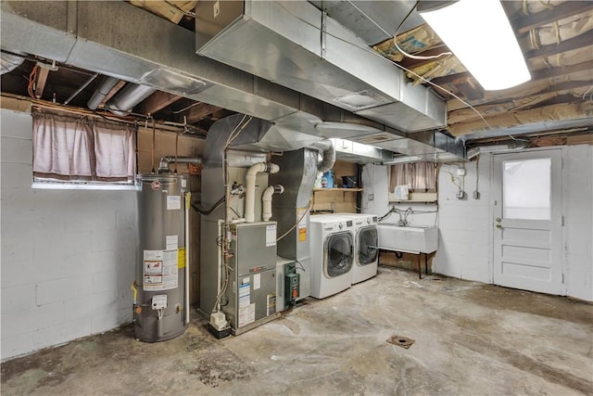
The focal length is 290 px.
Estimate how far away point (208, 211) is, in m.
3.189
